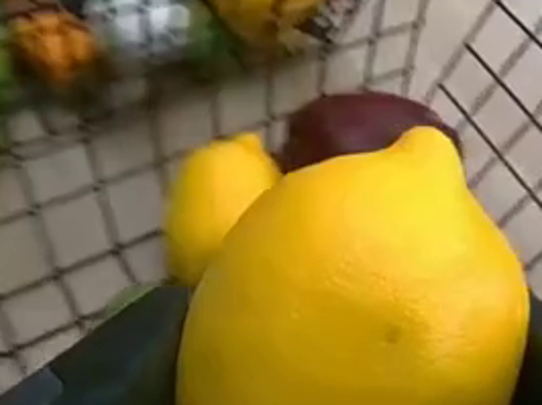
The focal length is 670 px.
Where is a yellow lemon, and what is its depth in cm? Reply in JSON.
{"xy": [347, 338], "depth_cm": 8.1}
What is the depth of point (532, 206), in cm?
36.7
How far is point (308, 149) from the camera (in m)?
0.289
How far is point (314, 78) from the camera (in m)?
0.387
